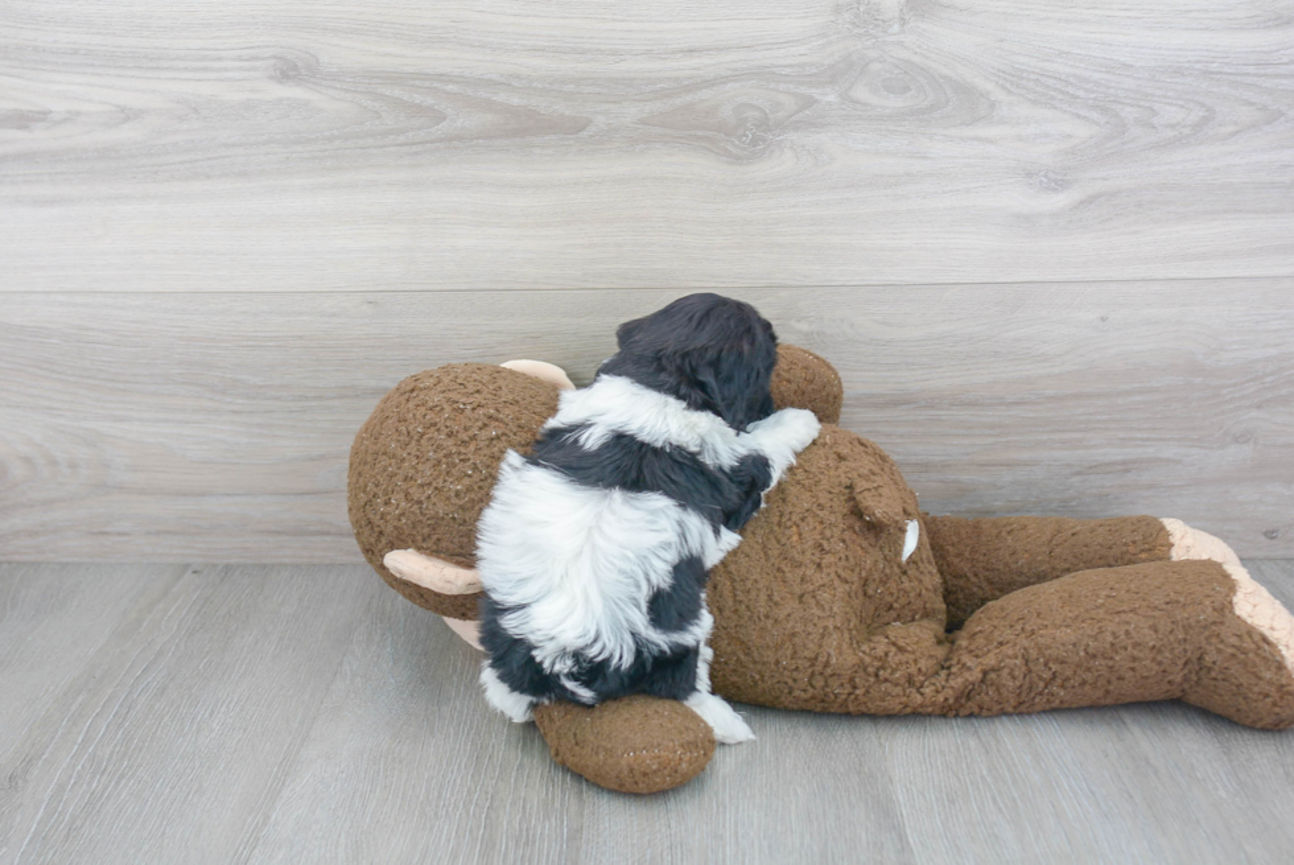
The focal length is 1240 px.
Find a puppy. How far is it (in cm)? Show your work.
Position in the image: (635, 517)
Opposite edges: (528, 719), (738, 303)
Apparent size = √((738 − 528)² + (719 − 303)²) = 466 px
True size ≈ 25.0 cm
Depth = focal length × true size ÷ apparent size = 1240 × 25.0 ÷ 466 = 66.5 cm
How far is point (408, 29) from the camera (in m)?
0.787
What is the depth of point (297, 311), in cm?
85.2
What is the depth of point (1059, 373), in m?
0.850
